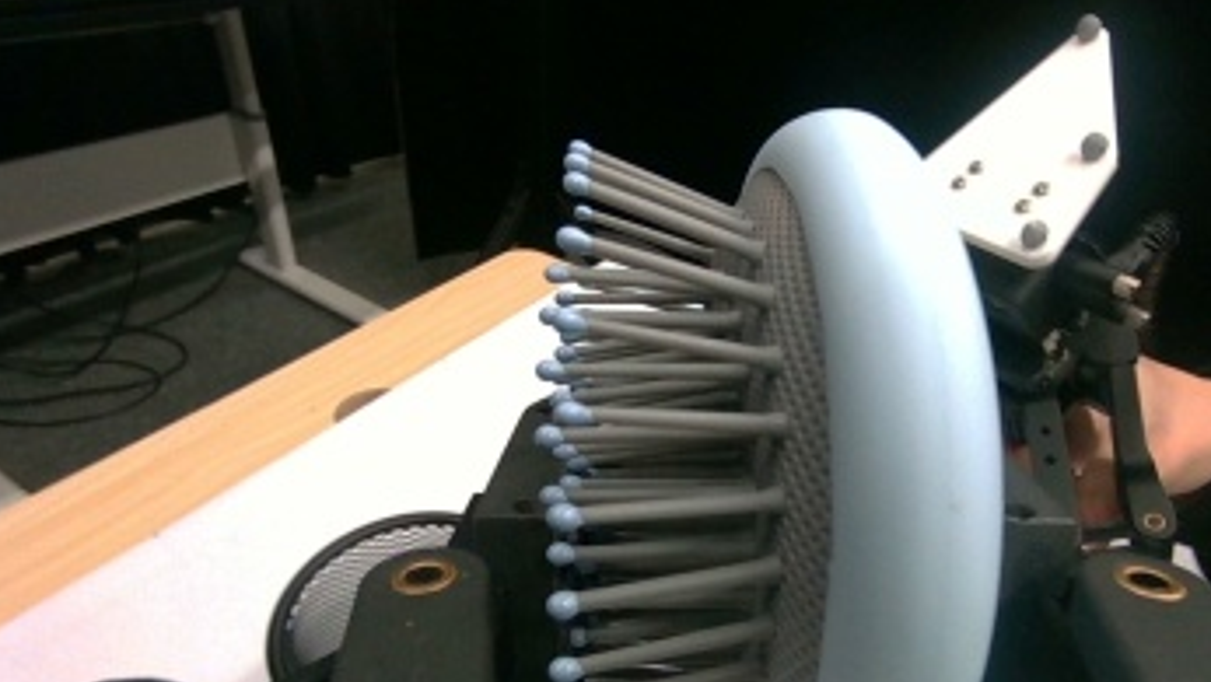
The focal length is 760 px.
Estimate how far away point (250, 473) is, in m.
0.445
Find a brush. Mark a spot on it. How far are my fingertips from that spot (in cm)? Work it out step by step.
Where the fingertips would meet: pixel (736, 452), depth ≈ 11.4 cm
Brush: pixel (771, 435), depth ≈ 7.4 cm
Forward = object depth − fingertip depth = 7.4 − 11.4 = -4.0 cm
Right of the fingertips ≈ 0.0 cm
Down from the fingertips ≈ -0.4 cm
Distance = √(forward² + right² + down²) = √((-4.0)² + 0.0² + (-0.4)²) = 4.0 cm
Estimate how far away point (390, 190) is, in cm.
220.8
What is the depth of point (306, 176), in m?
2.105
